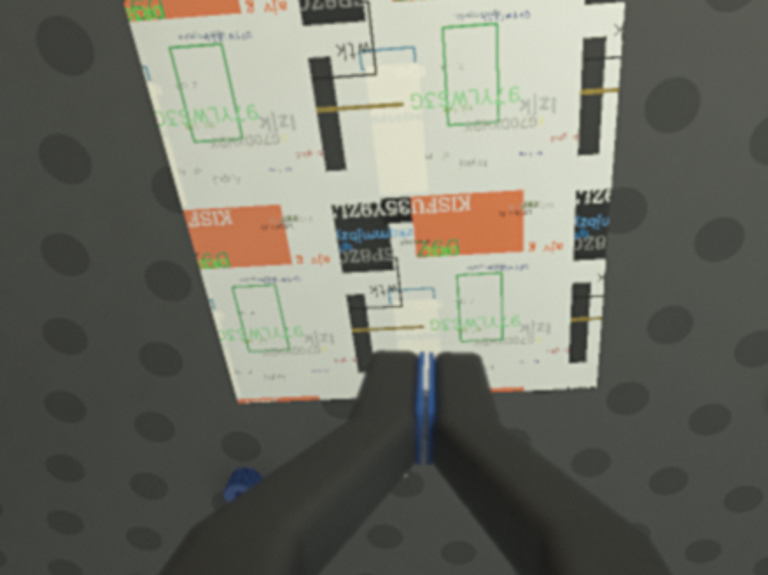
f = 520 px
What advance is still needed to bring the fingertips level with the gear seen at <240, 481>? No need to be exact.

0.15 m

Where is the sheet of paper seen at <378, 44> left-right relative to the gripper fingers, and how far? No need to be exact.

0.02 m to the left

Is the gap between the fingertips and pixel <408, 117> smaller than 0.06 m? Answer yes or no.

No

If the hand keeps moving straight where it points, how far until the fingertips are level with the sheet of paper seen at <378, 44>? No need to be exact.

0.15 m

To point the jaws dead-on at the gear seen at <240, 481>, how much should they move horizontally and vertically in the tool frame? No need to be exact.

0.12 m to the left and 0.20 m down

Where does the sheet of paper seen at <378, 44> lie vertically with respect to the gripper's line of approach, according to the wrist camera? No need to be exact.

0.06 m up

